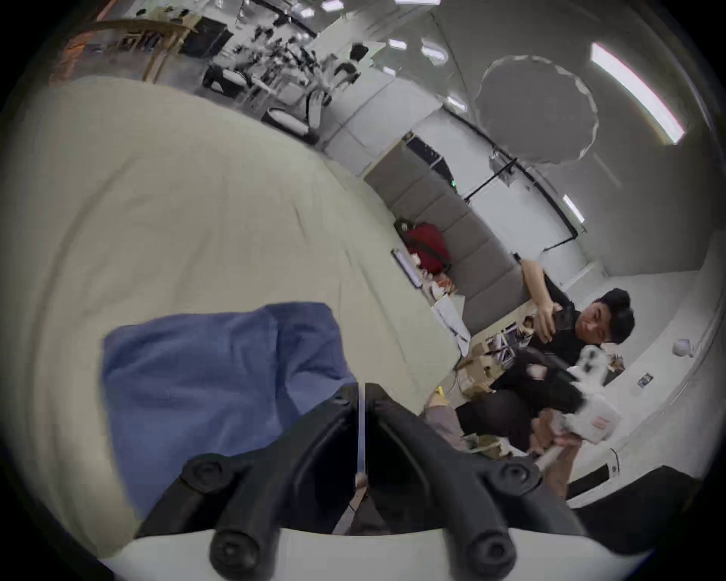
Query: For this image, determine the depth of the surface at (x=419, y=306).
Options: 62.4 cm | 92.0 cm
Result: 62.4 cm
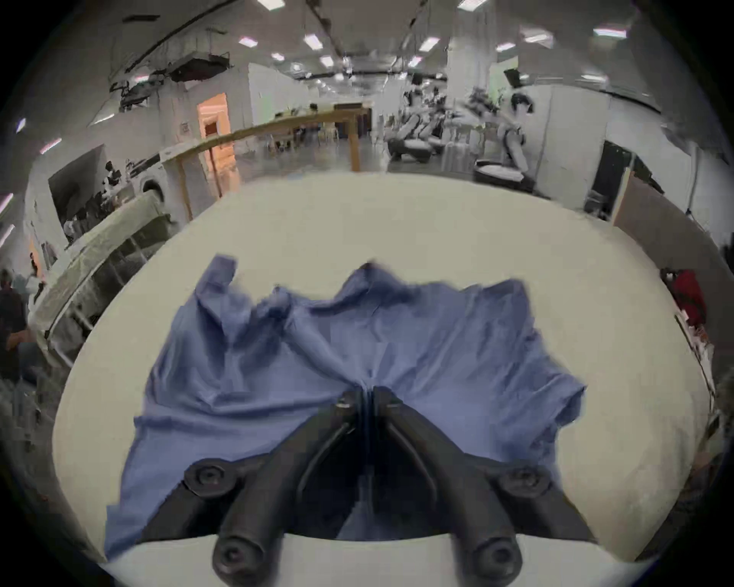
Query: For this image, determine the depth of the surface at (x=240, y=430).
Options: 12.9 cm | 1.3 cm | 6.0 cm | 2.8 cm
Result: 12.9 cm
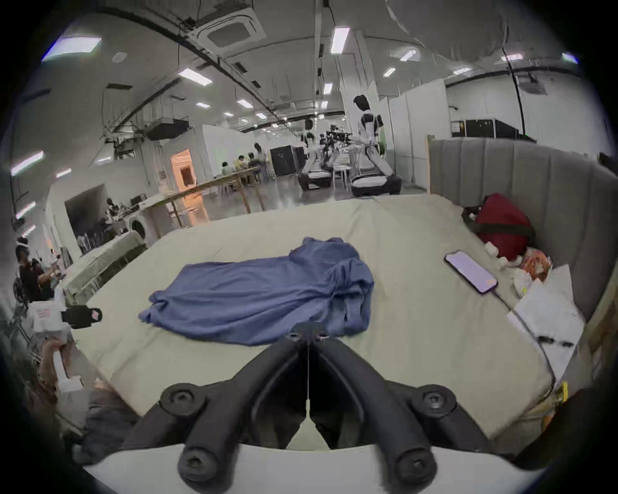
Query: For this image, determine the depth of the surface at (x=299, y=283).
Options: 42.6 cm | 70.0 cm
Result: 42.6 cm
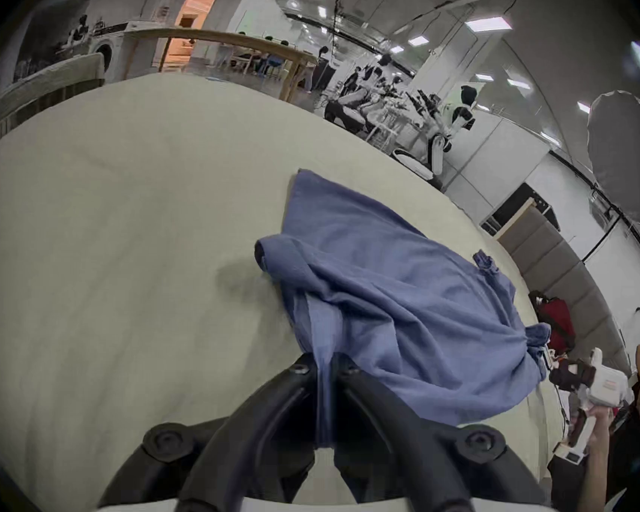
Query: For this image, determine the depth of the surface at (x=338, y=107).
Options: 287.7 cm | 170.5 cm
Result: 287.7 cm
